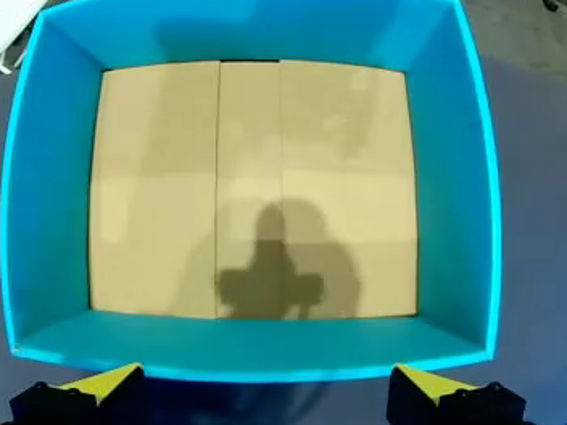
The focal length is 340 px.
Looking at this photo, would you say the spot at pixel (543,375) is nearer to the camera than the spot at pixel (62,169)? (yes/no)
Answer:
no
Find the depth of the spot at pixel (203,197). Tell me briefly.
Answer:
Depth: 338 millimetres.
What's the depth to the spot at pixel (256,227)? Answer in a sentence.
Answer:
The camera is 339 millimetres from the spot at pixel (256,227).
